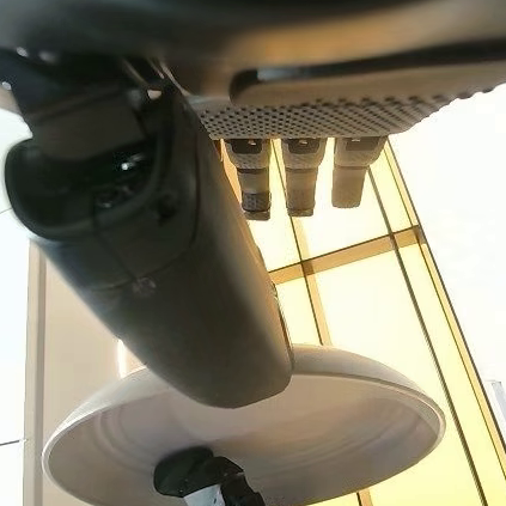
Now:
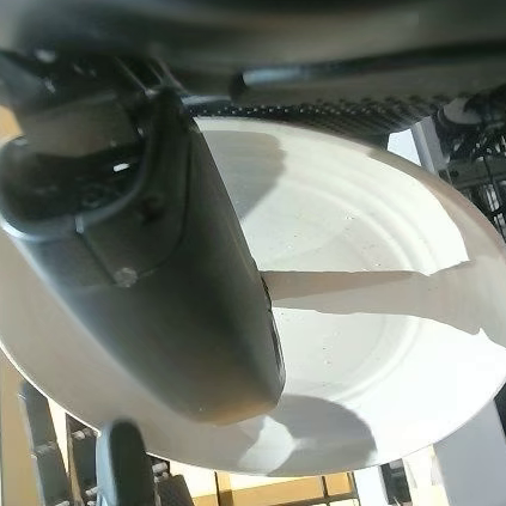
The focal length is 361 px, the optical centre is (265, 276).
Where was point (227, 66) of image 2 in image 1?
on the gripper
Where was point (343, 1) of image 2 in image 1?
on the gripper
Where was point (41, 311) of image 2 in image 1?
hidden
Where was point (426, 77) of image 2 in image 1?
on the gripper
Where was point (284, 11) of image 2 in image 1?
on the gripper
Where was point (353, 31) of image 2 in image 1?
on the gripper
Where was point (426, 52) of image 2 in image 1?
on the gripper
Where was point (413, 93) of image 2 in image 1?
on the gripper
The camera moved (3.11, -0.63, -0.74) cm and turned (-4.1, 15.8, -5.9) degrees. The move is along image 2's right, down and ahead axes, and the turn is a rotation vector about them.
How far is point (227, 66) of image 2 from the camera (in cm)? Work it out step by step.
Same point in image 1: it moves with the camera, so can't triangulate
Depth ≈ 4.9 cm
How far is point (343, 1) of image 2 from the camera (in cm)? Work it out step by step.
Same point in image 1: it moves with the camera, so can't triangulate
Depth ≈ 4.0 cm
